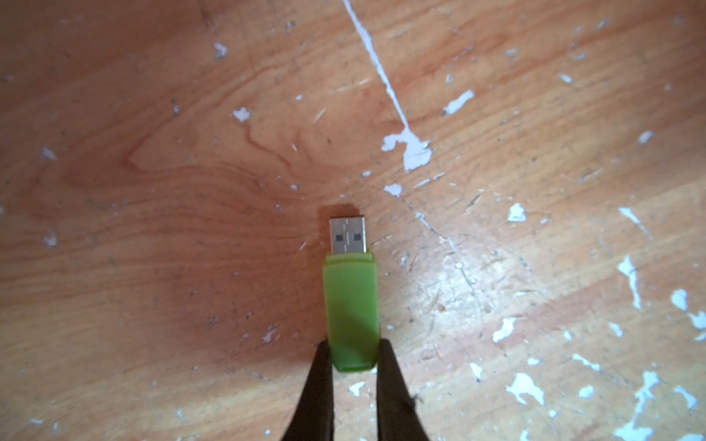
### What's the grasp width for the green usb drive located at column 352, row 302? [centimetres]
1.8 cm

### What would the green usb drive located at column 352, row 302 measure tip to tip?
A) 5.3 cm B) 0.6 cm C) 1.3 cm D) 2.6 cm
A

